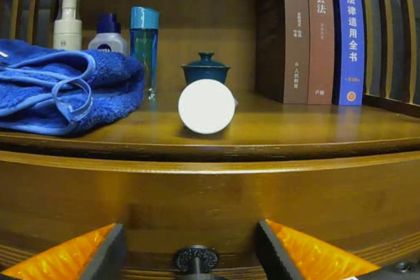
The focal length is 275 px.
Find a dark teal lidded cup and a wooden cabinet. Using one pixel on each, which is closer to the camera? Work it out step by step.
Dark teal lidded cup: at (206, 69), depth ~ 37.1 cm
Wooden cabinet: at (185, 197), depth ~ 13.0 cm
Compare the depths: 13.0 < 37.1
Closer to the camera: wooden cabinet
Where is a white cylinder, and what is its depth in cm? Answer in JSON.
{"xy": [206, 107], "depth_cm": 17.7}
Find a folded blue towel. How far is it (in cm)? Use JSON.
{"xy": [34, 88], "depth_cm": 16.4}
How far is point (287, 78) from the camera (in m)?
0.335
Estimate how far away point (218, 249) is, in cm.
13.5
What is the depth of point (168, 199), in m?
0.130
